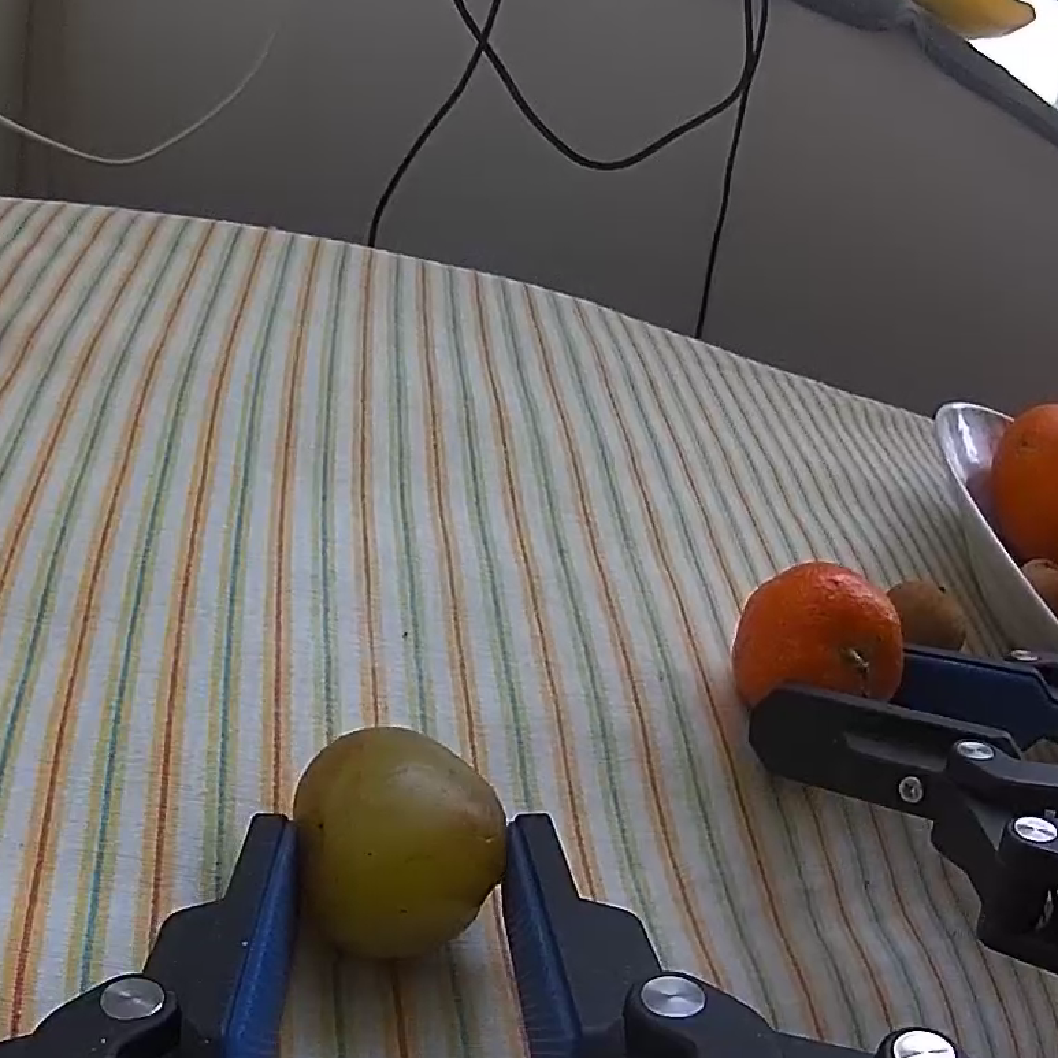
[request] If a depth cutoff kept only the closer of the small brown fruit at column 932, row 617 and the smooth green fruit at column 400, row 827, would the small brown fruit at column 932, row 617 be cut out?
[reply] yes
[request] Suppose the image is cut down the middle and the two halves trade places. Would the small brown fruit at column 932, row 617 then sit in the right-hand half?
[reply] no
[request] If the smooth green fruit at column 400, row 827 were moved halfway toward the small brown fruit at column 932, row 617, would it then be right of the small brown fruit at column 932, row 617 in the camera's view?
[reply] no
